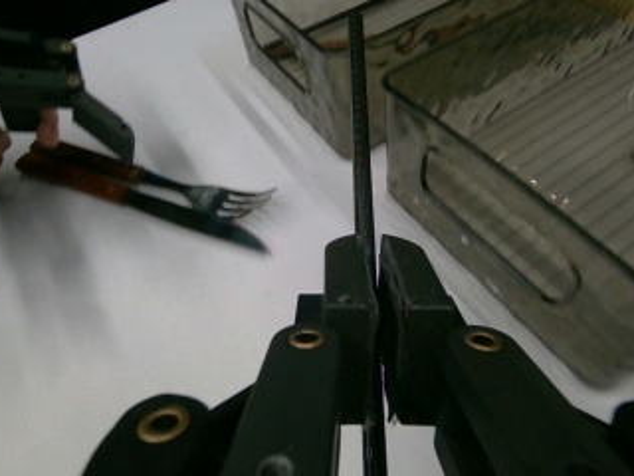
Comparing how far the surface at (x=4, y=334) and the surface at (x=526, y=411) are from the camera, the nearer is the surface at (x=526, y=411).
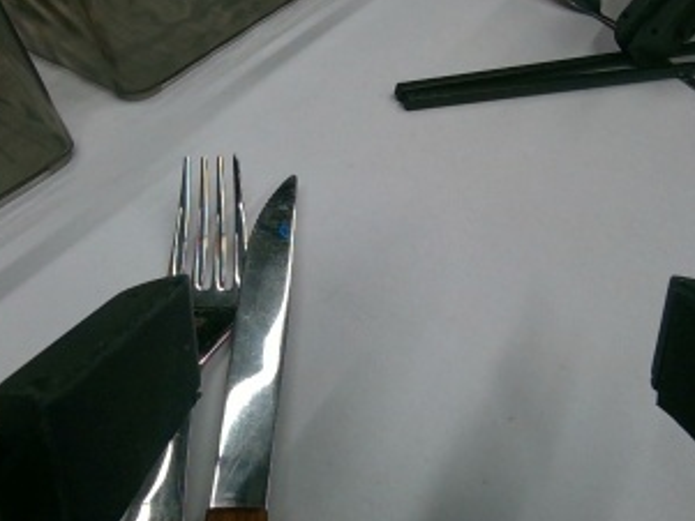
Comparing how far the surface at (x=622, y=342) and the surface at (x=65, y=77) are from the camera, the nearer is the surface at (x=622, y=342).
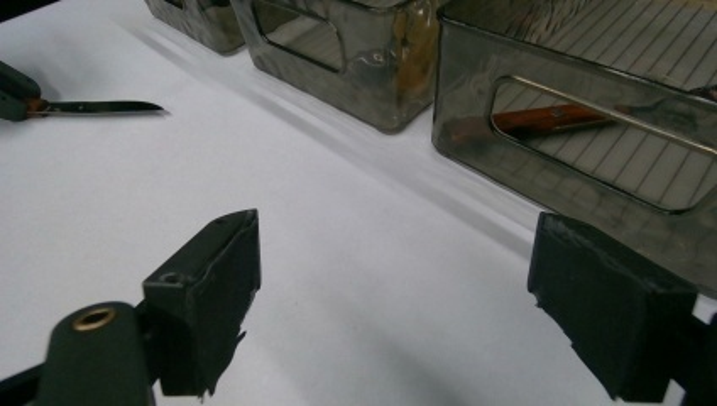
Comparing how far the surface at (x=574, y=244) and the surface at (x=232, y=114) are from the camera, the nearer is the surface at (x=574, y=244).
